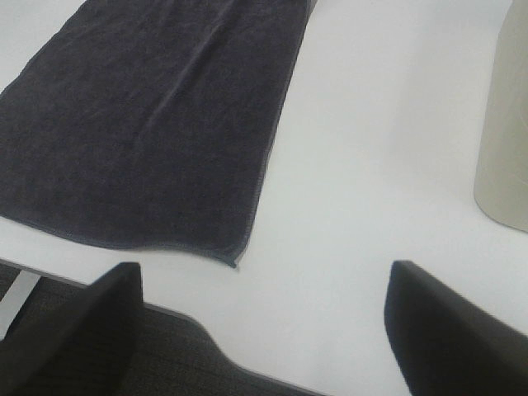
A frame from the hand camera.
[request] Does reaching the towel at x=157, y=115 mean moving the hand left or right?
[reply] Left
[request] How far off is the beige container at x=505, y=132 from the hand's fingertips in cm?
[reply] 30.3 centimeters
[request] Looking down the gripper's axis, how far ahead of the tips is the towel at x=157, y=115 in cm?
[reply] 35.9 centimeters
